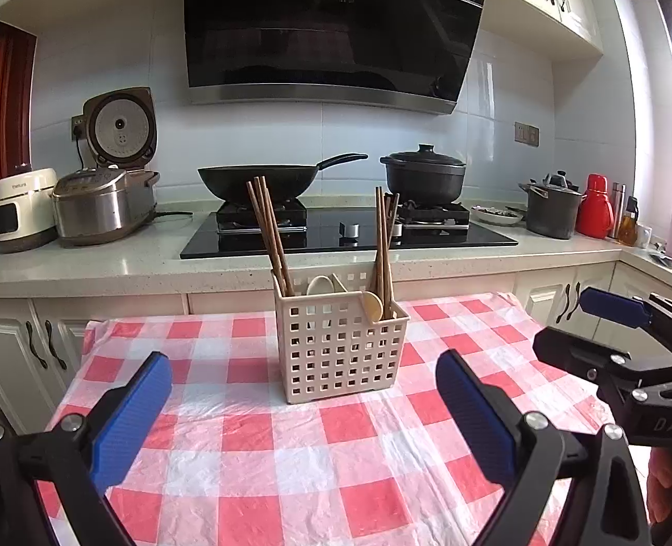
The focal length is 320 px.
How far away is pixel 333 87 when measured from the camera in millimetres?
897

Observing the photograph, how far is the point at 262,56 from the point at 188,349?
81.8cm

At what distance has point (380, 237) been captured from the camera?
406 millimetres

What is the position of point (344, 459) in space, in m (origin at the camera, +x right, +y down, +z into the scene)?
(0.013, 0.193, 0.293)

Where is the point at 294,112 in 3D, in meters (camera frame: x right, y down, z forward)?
(-0.131, -0.550, 0.995)

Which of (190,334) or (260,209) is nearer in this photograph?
(260,209)

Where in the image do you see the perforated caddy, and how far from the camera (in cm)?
(341, 347), 35.6 cm

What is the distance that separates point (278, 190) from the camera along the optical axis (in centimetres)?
72.0

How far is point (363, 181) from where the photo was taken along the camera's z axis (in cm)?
114.4

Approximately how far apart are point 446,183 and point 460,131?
547 millimetres

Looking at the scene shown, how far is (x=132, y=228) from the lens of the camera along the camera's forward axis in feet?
2.338

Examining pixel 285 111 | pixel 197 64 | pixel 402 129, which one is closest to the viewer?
pixel 197 64

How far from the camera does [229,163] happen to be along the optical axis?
1.006 meters

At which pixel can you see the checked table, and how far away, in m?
(285,484), 0.258 m

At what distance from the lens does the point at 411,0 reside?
0.681 m

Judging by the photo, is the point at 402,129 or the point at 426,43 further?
the point at 402,129

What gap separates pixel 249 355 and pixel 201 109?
874 mm

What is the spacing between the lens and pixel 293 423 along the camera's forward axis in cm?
33.9

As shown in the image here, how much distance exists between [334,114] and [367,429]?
101.0 cm
